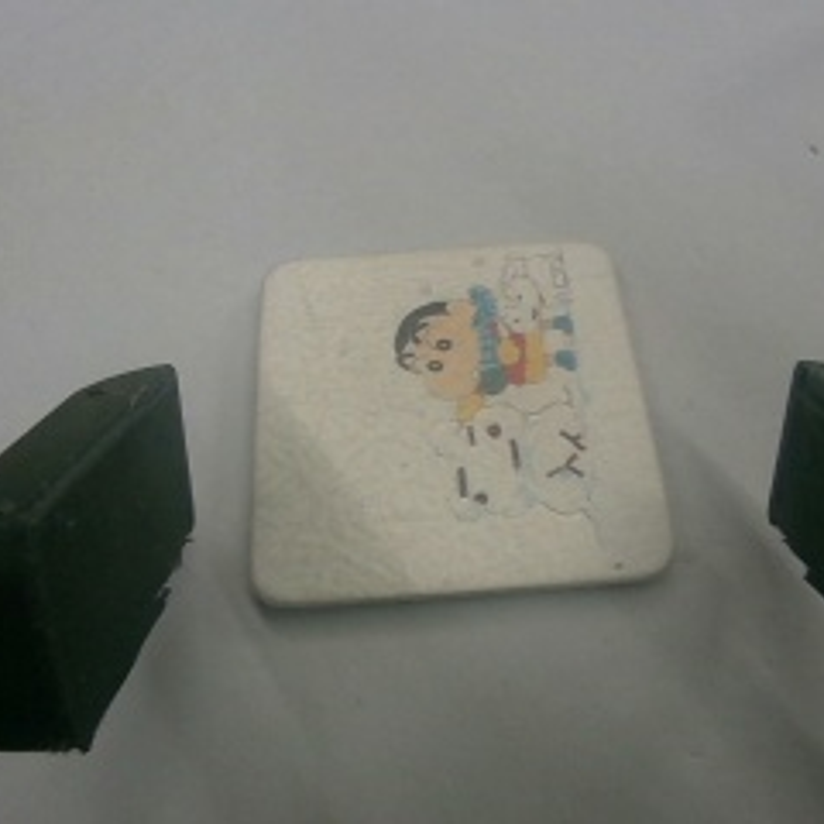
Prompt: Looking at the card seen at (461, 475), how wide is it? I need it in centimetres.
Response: Approx. 5.5 cm

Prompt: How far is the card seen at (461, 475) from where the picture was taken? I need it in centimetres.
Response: Approx. 10.3 cm

